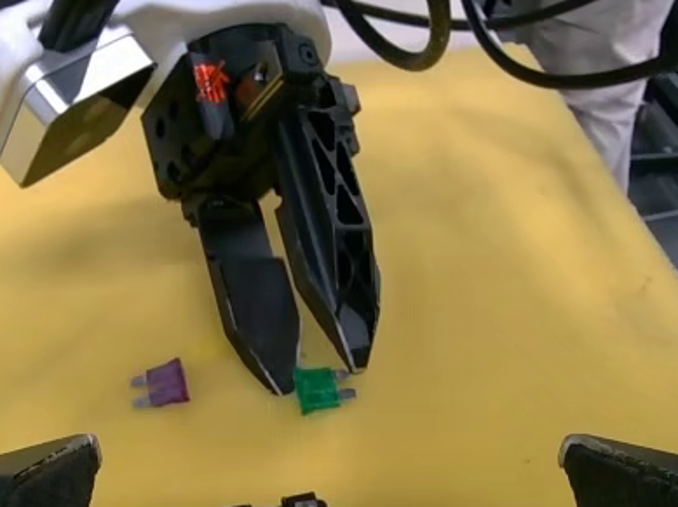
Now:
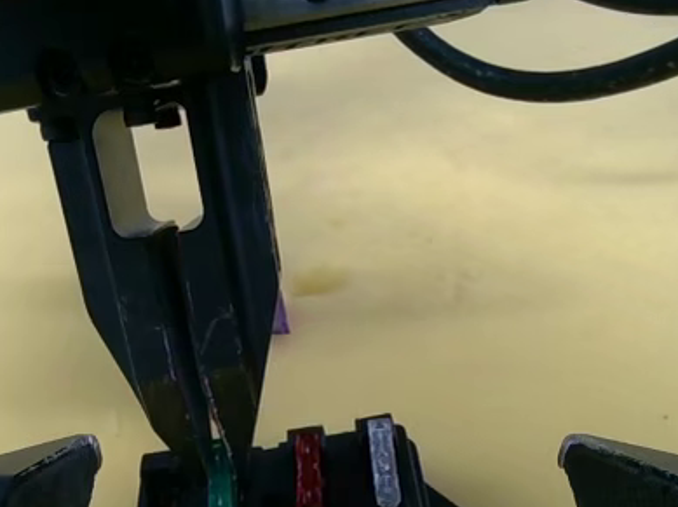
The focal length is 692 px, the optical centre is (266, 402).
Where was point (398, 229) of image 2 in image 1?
hidden
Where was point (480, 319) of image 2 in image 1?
[371, 378]
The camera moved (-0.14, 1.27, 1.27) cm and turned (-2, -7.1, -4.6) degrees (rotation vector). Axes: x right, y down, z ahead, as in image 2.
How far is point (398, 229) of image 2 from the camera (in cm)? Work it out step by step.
In image 1: hidden, so can't triangulate
Depth by eye ≈ 24.2 cm
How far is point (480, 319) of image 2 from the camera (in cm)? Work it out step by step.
In image 1: (371, 378)
Lens distortion: small
Corrected for the turn = (371, 378) rotated by (2, 7.1, 4.6) degrees = (464, 365)
Parallax in y = 365 - 319 = 46 px
Pixels from centre = 365 - 402 = -37 px
Depth = (focal length · move down - pixels from centre · move ahead) / parallax = (692 · 1.27 - (-37) · 1.27) / 46 = (878.84 - (-46.99)) / 46 = 925.83 / 46 = 20.1 cm
